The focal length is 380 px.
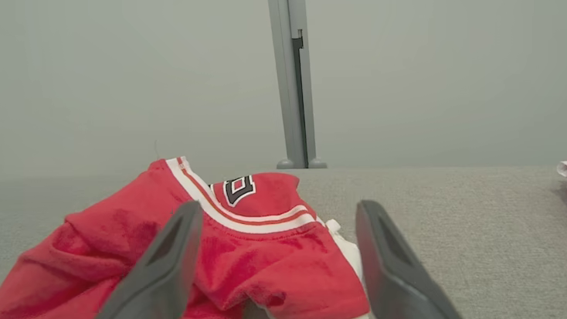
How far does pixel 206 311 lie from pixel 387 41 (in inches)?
23.90

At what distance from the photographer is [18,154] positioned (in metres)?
0.953

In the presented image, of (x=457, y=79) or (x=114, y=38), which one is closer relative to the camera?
(x=457, y=79)

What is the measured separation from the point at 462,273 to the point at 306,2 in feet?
1.880

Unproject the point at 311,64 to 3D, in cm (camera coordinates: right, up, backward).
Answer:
(5.4, 18.2, -74.2)

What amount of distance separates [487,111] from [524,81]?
0.074 m

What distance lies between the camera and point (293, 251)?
230 millimetres

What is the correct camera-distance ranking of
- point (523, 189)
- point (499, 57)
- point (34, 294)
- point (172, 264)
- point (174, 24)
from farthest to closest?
1. point (174, 24)
2. point (499, 57)
3. point (523, 189)
4. point (34, 294)
5. point (172, 264)

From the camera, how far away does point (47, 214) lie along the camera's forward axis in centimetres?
41.5

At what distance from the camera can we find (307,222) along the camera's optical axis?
0.790 ft

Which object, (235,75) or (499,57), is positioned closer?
(499,57)

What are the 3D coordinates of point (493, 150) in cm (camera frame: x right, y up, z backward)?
(40.0, 1.7, -73.6)

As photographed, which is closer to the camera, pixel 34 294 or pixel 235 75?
pixel 34 294

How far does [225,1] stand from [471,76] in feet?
1.539

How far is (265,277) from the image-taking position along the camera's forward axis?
205 millimetres

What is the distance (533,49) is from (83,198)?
2.408ft

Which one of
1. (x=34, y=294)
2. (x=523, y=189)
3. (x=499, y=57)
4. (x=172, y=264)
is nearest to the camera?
(x=172, y=264)

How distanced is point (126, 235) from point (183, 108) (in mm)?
627

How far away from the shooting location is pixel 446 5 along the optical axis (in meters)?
0.658

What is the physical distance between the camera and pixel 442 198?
0.371 meters

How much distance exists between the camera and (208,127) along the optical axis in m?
0.834

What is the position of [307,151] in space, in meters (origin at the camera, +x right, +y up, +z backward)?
(0.050, 0.017, -0.819)

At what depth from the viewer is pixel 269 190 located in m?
0.286
